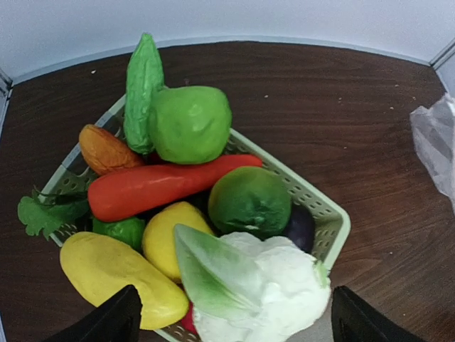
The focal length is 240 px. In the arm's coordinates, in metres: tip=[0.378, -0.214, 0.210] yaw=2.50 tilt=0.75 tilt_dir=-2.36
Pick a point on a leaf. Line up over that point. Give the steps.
Leaf: at (225, 284)
Going straight down, the gripper lands at: (225, 286)
Offset right in the image ≈ 0.000 m
Offset up in the image ≈ 0.002 m
Image right, in the arm's axes = (cos(yaw), sin(yaw)) = (cos(2.50), sin(2.50)) = (-0.801, 0.598)
Image up, in the arm's axes = (-sin(yaw), cos(yaw)) = (-0.598, -0.801)
Move = offset right · image right + offset up · image up = 0.000 · (-0.801, 0.598) + 0.002 · (-0.598, -0.801) = (-0.001, -0.002) m
Target = tip + move = (0.378, -0.214) + (-0.001, -0.002) = (0.377, -0.216) m
Length of the move = √((-0.001)² + (-0.002)²) = 0.002 m
Lined up before the move (within 0.02 m)? 0.002 < 0.02, so yes
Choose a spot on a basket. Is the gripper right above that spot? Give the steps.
Basket: at (73, 176)
Going straight down, the gripper lands at: (225, 286)
Offset right in the image ≈ -0.167 m
Offset up in the image ≈ 0.094 m
Image right, in the arm's axes = (cos(yaw), sin(yaw)) = (cos(2.50), sin(2.50)) = (-0.801, 0.598)
Image up, in the arm's axes = (-sin(yaw), cos(yaw)) = (-0.598, -0.801)
Move = offset right · image right + offset up · image up = -0.167 · (-0.801, 0.598) + 0.094 · (-0.598, -0.801) = (0.078, -0.175) m
Target = tip + move = (0.378, -0.214) + (0.078, -0.175) = (0.456, -0.389) m
Length of the move = √(0.078² + (-0.175)²) = 0.192 m
Lined up (within 0.02 m)? 0.192 ≥ 0.02, so no
